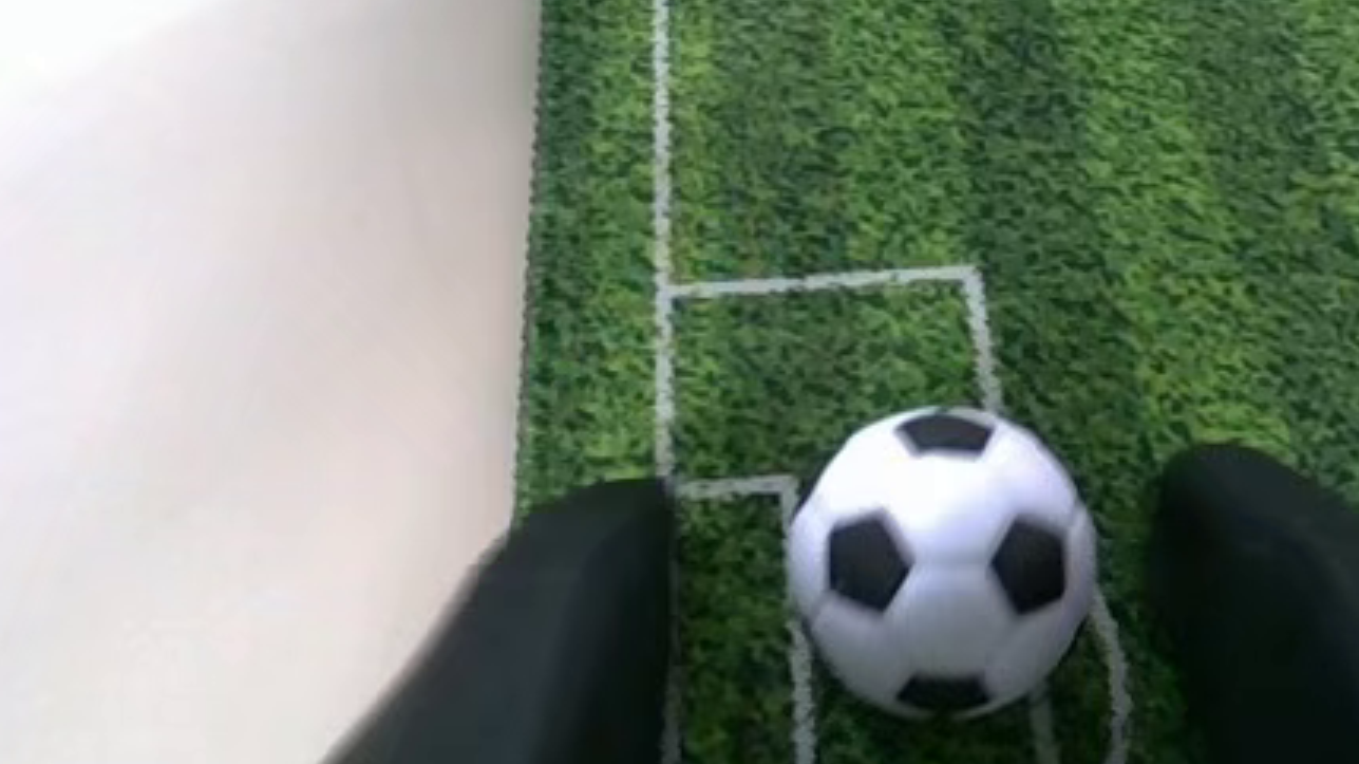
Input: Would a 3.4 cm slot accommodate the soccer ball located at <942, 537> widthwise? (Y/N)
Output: Y.
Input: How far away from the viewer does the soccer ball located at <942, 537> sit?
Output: About 0.083 m.
